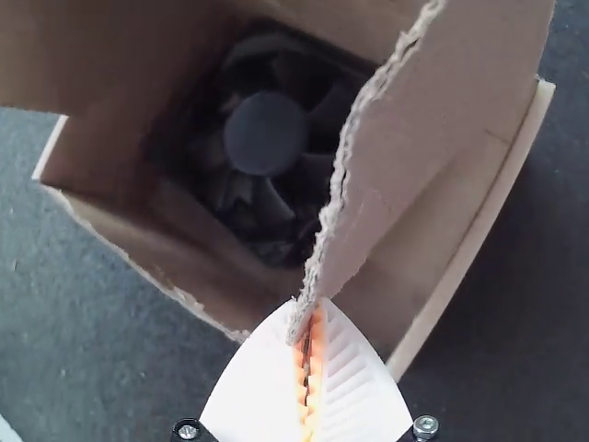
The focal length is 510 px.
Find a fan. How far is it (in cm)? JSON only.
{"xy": [267, 128], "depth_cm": 23.1}
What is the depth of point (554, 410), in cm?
20.4
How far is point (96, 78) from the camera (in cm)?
19.8
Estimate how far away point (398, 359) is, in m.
0.14
